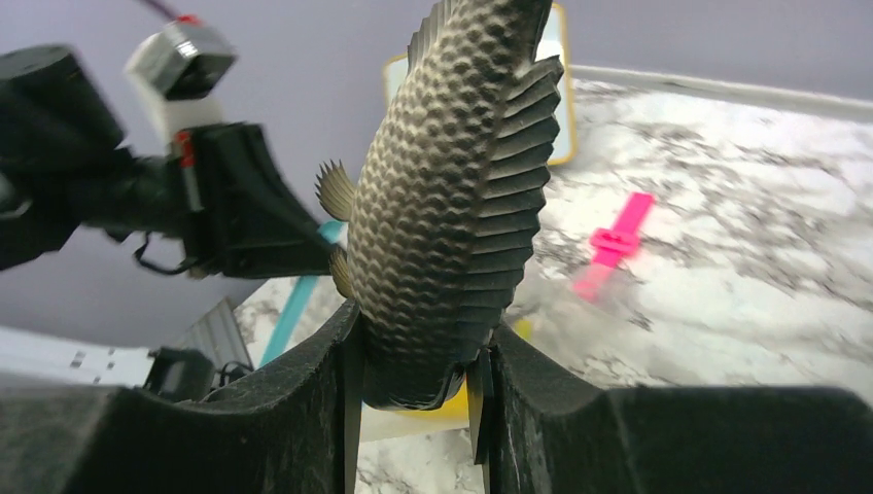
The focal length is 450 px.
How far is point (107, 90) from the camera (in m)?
0.599
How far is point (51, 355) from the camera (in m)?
0.448
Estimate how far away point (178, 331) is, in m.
0.787
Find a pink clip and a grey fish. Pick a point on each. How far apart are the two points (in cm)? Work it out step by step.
Pink clip: at (617, 242), depth ≈ 49.4 cm
Grey fish: at (444, 203), depth ≈ 9.3 cm
Offset across the image ≈ 19.6 cm
Depth offset = 49.4 − 9.3 = 40.1 cm
Distance = √(offset across the image² + depth offset²) = √(19.6² + 40.1²) = 44.6 cm
